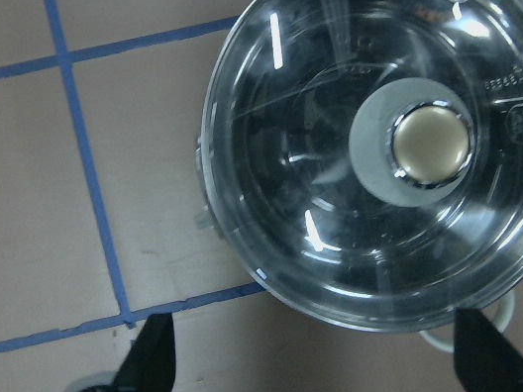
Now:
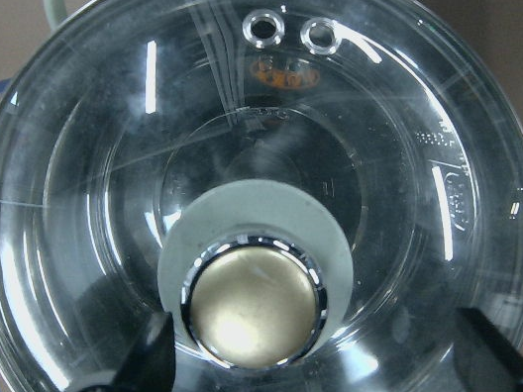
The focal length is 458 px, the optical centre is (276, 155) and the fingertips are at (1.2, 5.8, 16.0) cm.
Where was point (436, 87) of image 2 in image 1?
[518, 39]
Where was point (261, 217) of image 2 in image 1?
[419, 95]
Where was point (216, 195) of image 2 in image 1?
[387, 88]
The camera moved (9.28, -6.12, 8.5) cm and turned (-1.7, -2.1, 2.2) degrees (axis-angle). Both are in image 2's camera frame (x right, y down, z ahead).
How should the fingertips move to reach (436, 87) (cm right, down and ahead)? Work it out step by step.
Same point in image 1: (518, 39)
Lens distortion: small
Corrected for the turn = (518, 39) rotated by (1.7, 2.1, -2.2) degrees = (537, 12)
Disparity in x = 537 - 436 = 101 px
Pixels from centre = 537 - 276 = 261 px
Depth = (focal length · move right - pixels from centre · move ahead) / disparity = (458 · 9.28 - 261 · 8.5) / 101 = (4250.24 - 2218.5) / 101 = 2031.74 / 101 = 20.1 cm
Right of the camera = (x - centre x) · depth / focal length = (436 - 276) · 20.1 / 458 = 7.0 cm
Down from the camera = (y - centre y) · depth / focal length = (87 - 155) · 20.1 / 458 = -3.0 cm
From the fingertips = (right, down, depth) - fingertips = (7.0, -3.0, 20.1) - (1.2, 5.8, 16.0) = (5.8, -8.8, 4.1) cm
Would closing now pinch that exact spot? no
